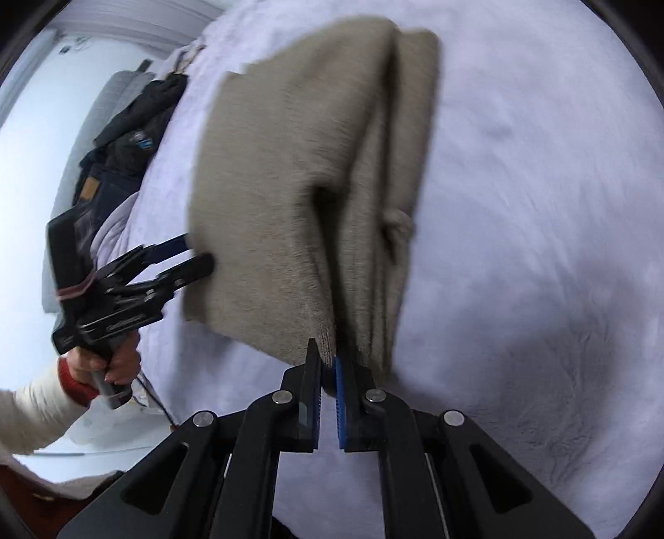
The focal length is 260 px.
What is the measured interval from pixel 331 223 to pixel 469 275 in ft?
0.228

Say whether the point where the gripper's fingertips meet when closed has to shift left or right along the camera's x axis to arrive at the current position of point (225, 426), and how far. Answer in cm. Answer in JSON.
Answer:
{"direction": "left", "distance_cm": 3.2}

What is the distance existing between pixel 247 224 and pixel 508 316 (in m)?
0.168

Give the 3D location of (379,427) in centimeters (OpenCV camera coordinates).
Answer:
(1.6, 4.3, 6.6)

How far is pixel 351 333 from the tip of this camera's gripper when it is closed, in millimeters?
20

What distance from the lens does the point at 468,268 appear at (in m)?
0.096

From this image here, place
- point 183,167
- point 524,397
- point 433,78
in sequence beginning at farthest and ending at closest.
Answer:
point 183,167, point 433,78, point 524,397

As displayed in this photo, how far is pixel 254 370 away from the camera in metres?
0.182

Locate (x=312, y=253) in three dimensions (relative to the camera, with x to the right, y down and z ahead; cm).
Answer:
(-0.6, -1.4, 12.0)

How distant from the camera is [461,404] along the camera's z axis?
9.0cm

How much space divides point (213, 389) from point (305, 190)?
0.211 metres

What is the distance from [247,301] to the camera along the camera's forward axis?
17.7cm

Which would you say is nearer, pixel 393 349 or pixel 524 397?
pixel 524 397

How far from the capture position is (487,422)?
0.081 metres

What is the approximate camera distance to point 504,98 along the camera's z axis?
0.080 m

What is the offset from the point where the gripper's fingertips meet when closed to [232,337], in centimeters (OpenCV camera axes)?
(-7.5, 0.7, 6.2)

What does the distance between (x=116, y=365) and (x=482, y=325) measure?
0.320 metres

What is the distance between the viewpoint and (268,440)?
2.23 inches

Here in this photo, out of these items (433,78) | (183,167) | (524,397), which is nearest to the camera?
(524,397)

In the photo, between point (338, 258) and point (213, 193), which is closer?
point (338, 258)

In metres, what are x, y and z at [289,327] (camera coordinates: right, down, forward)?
(-0.022, 0.027, 0.152)

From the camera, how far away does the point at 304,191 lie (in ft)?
0.391

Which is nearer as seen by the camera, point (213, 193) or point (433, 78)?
point (433, 78)

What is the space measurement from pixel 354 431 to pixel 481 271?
79 mm

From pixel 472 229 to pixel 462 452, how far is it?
3.43 inches

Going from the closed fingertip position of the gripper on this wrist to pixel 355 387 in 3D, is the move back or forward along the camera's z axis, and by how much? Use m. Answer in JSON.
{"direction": "back", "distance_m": 0.044}

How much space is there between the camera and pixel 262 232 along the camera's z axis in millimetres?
163
